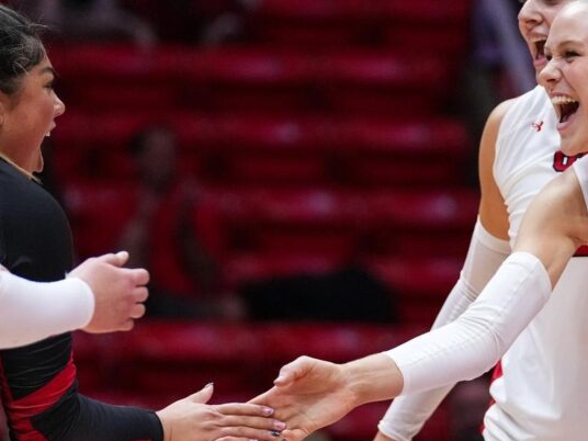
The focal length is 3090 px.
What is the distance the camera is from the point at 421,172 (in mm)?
15896

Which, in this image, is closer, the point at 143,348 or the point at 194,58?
the point at 143,348

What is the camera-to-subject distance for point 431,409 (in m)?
6.37

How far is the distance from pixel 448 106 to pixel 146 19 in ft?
5.56

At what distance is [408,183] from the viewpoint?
15880 mm

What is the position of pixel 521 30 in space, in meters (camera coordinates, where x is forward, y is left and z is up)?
(6.22, -0.46, 0.38)

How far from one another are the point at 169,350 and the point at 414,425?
7027mm

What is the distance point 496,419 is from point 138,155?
26.2 ft

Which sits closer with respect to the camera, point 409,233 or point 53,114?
point 53,114

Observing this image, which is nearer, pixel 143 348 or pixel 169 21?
pixel 143 348

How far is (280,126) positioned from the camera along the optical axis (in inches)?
617

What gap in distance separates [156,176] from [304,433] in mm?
8263

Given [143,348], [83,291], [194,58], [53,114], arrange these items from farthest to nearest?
1. [194,58]
2. [143,348]
3. [53,114]
4. [83,291]

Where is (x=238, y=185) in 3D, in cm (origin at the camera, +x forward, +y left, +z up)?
(1545, 28, 17)

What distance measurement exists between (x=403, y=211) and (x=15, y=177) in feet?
33.5

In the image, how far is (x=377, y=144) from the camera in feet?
51.4

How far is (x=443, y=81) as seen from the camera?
1661cm

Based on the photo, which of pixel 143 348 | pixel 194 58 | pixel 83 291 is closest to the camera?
pixel 83 291

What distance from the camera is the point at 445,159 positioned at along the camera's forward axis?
15958 millimetres

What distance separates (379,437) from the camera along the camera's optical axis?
20.9ft

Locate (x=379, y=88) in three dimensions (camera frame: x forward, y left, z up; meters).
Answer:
(16.41, -0.45, 0.70)

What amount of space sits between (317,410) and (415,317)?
29.9ft

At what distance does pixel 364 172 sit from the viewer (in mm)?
15742
